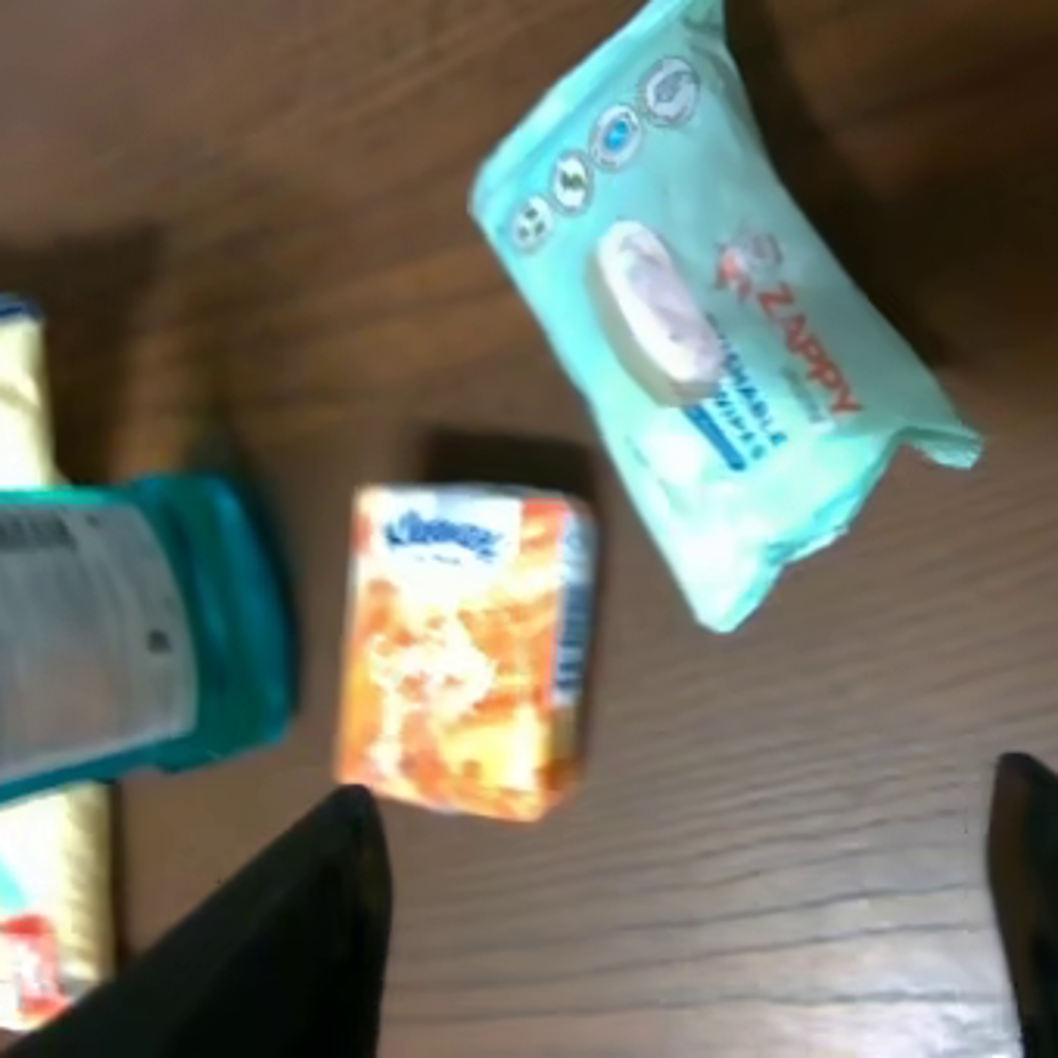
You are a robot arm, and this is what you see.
- If I drag the orange Kleenex pack straight toward the teal packet at x=754, y=387, which way does it move in the image, left or right?
= right
- For someone facing the lens head-on, which arm, right or left, would have to reach across their body to touch the teal packet at x=754, y=387?
= right
